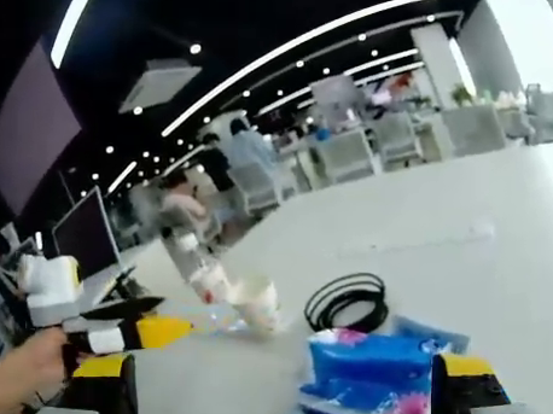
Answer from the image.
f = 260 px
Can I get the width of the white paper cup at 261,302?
0.06 m
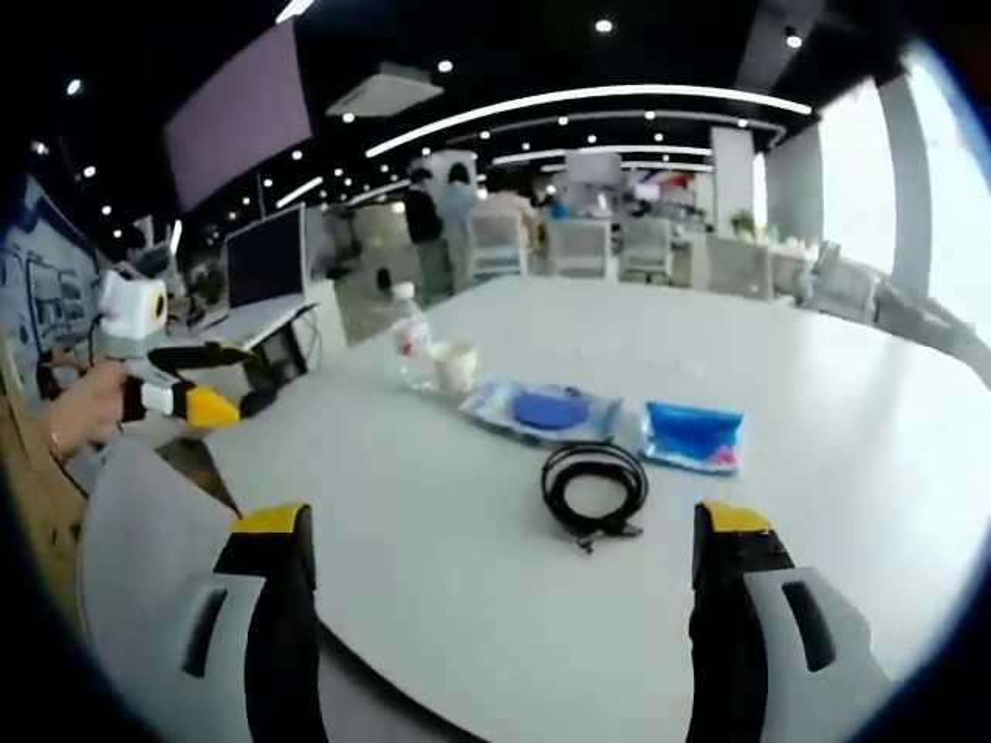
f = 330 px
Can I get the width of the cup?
0.06 m
